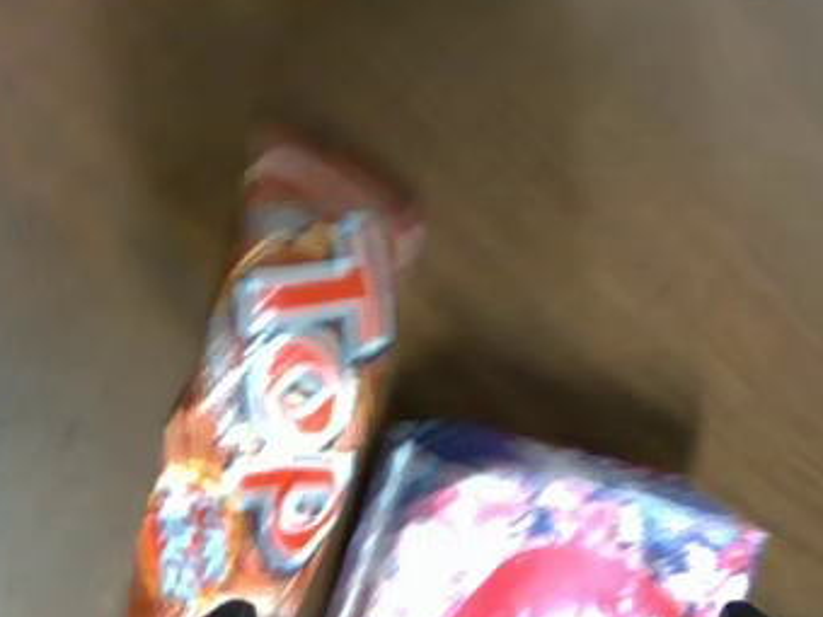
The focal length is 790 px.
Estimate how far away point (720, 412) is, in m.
0.305
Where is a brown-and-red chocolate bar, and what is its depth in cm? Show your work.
Pixel: (279, 400)
Endpoints: (183, 400), (358, 456)
Apparent span = sqrt((358 - 183)^2 + (456 - 400)^2) = 184 px
Real span: about 4.4 cm
Distance = focal length * real span / apparent span = 790 * 4.4 / 184 = 18.9 cm
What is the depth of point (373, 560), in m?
0.187
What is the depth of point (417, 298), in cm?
22.4
